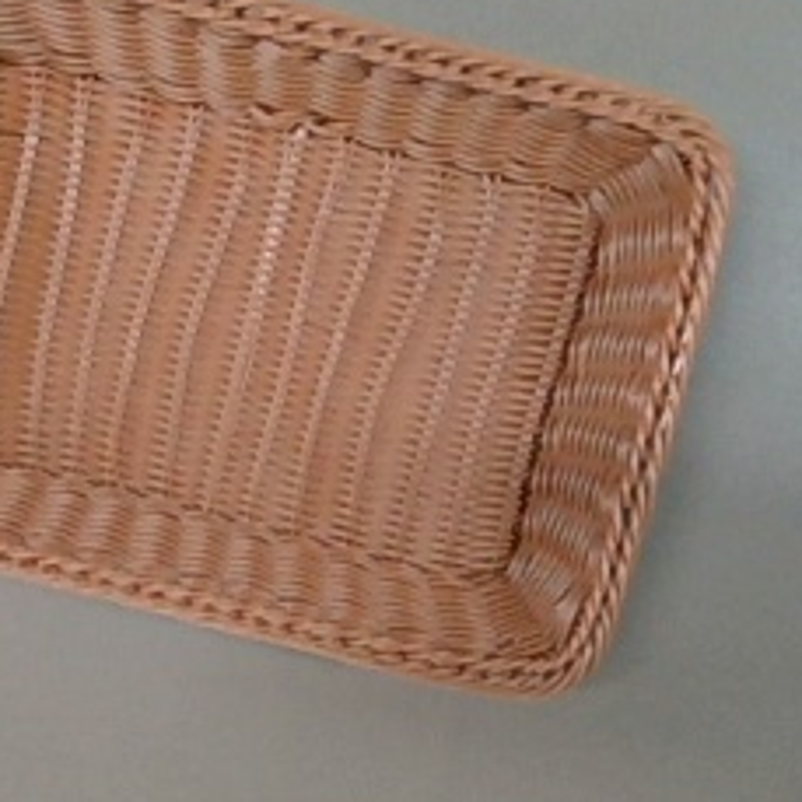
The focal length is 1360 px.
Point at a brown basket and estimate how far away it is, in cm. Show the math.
Pixel: (250, 313)
Opposite edges: (173, 610), (325, 13)
Span in the image = √((325 − 173)² + (610 − 13)²) = 616 px
Actual span ≈ 24.4 cm
Depth = focal length × actual span ÷ span in the image = 1360 × 24.4 ÷ 616 = 53.9 cm
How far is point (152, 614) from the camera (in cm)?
62.0
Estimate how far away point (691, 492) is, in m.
0.604
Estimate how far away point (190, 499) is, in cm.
61.3
